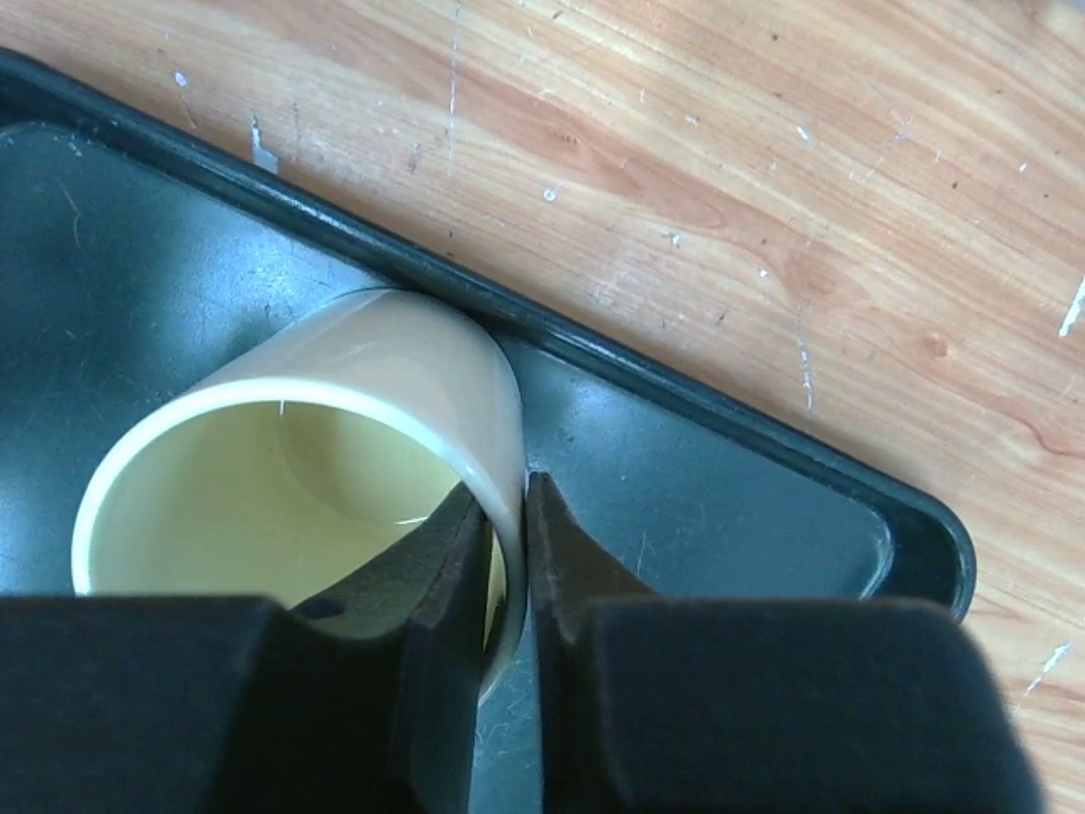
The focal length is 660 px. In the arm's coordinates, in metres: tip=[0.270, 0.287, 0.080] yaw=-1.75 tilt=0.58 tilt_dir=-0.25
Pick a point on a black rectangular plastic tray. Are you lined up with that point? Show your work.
Black rectangular plastic tray: at (156, 255)
Spot straight below the gripper: (509, 489)
Offset right in the image ≈ -0.100 m
Offset up in the image ≈ 0.049 m
Image right, in the arm's axes = (cos(yaw), sin(yaw)) = (cos(-1.75), sin(-1.75)) = (-0.178, -0.984)
Image up, in the arm's axes = (-sin(yaw), cos(yaw)) = (0.984, -0.178)
Move = offset right × image right + offset up × image up = -0.100 × (-0.178, -0.984) + 0.049 × (0.984, -0.178) = (0.066, 0.090) m
New position = tip + move = (0.270, 0.287) + (0.066, 0.090) = (0.336, 0.377) m
Distance to move = √(0.066² + 0.090²) = 0.112 m
Lined up (within 0.02 m)? 0.112 ≥ 0.02, so no
